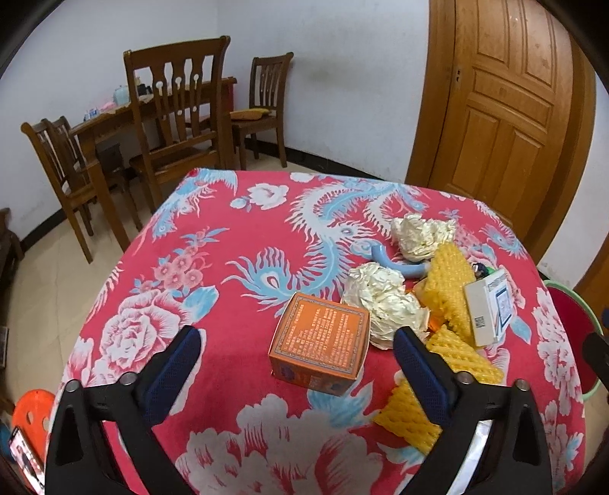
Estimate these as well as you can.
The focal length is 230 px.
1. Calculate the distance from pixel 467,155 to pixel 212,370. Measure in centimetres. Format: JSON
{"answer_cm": 162.7}
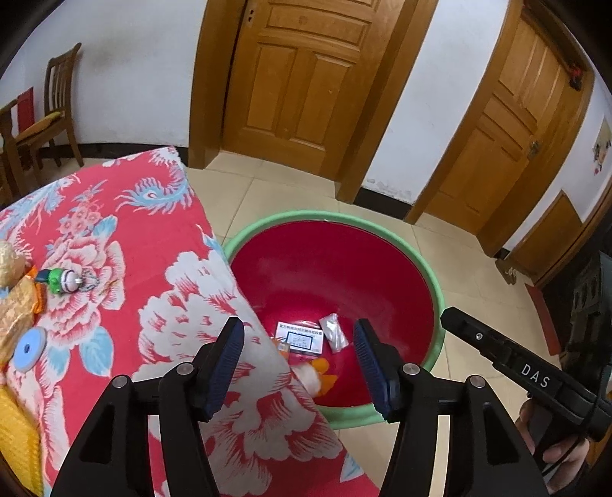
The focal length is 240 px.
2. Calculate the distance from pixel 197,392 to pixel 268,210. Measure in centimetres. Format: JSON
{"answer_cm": 109.8}
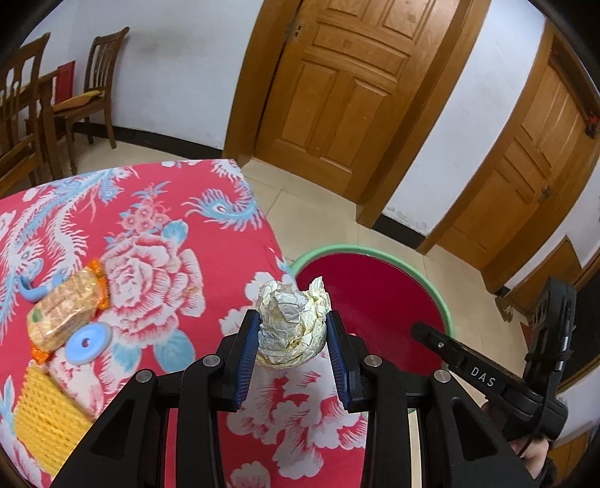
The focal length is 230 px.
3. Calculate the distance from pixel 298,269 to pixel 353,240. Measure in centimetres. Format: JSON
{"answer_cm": 100.9}
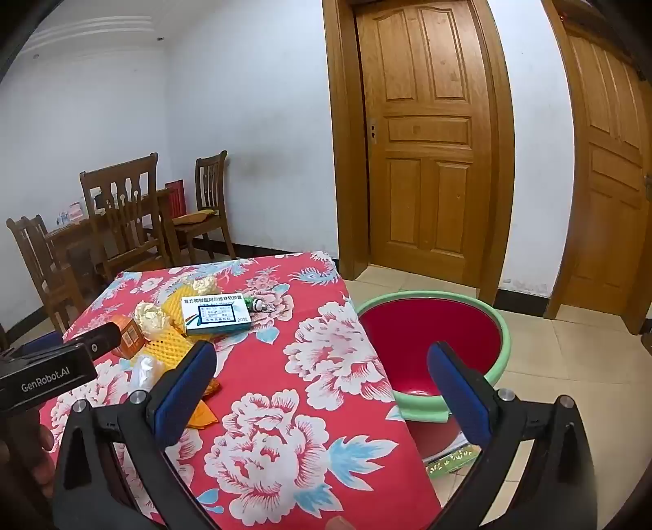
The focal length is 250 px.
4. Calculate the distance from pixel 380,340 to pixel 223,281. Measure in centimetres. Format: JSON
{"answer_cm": 32.3}
